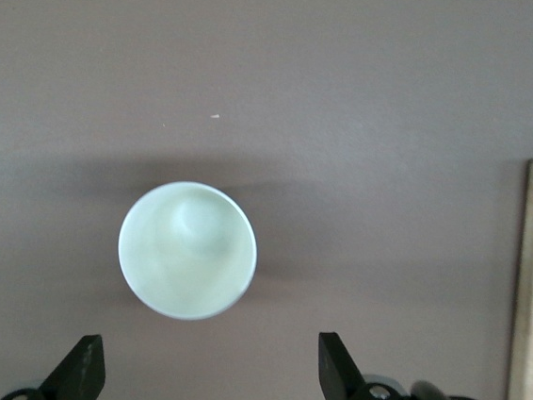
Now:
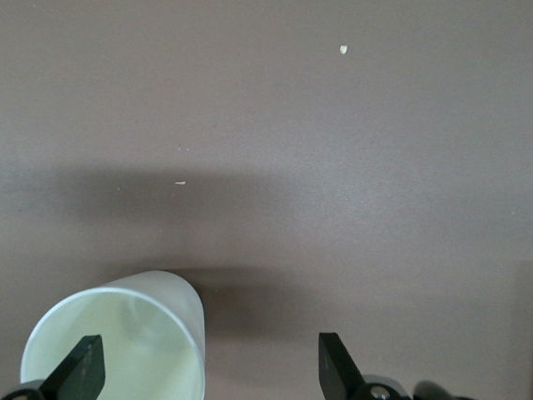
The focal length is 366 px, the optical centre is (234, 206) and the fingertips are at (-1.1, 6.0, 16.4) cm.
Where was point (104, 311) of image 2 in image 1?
[163, 219]
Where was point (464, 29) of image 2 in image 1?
out of view
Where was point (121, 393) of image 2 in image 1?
[175, 290]
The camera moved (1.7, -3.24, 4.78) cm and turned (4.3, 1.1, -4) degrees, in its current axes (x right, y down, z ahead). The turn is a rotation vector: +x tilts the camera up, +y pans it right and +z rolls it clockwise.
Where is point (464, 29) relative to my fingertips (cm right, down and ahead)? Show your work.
In image 1: out of view, so can't triangulate
Estimated depth ≈ 21.3 cm
Right of the camera ≈ 13.6 cm
Down from the camera ≈ -10.4 cm
From the fingertips = (right, down, depth) - fingertips = (13.6, -10.4, 21.3) - (-1.1, 6.0, 16.4) = (14.7, -16.4, 4.9) cm
If I closed now, would that point be between the fingertips? no
